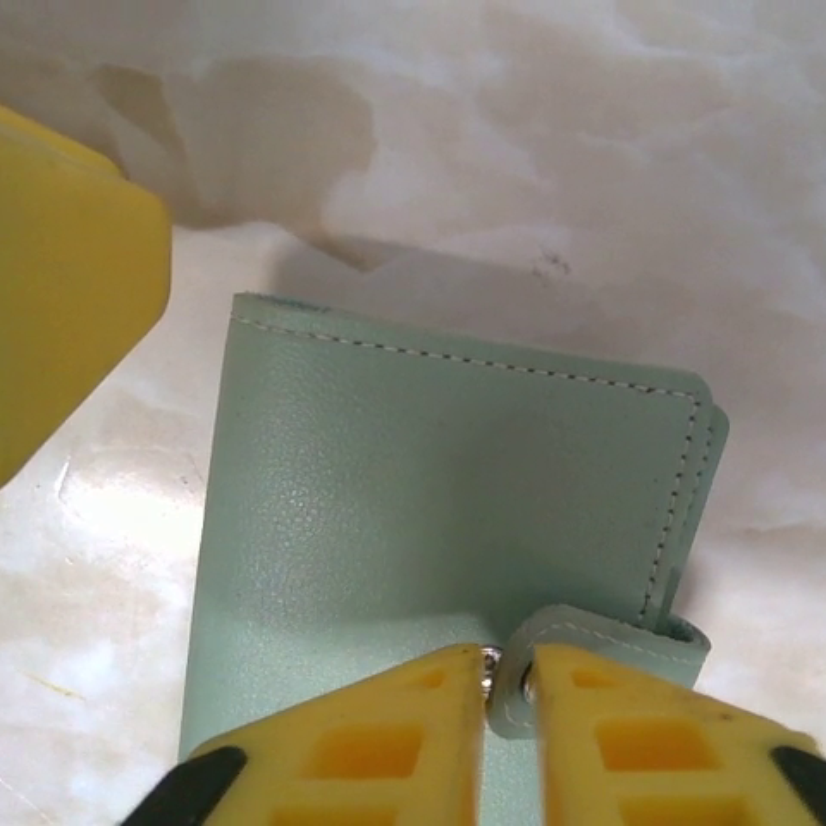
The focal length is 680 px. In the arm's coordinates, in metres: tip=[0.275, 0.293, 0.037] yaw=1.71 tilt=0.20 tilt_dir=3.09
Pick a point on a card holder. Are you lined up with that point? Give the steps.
Card holder: at (437, 517)
Where the gripper would land: (507, 635)
Gap right in the image ≈ -0.011 m
Gap up in the image ≈ 0.019 m
Image right, in the arm's axes = (cos(yaw), sin(yaw)) = (cos(1.71), sin(1.71)) = (-0.139, 0.990)
Image up, in the arm's axes = (-sin(yaw), cos(yaw)) = (-0.990, -0.139)
Move = gap right × image right + gap up × image up = -0.011 × (-0.139, 0.990) + 0.019 × (-0.990, -0.139) = (-0.017, -0.014) m
New position = tip + move = (0.275, 0.293) + (-0.017, -0.014) = (0.258, 0.279) m
Distance to move = √((-0.017)² + (-0.014)²) = 0.022 m
Lined up (within 0.02 m)? 0.022 ≥ 0.02, so no
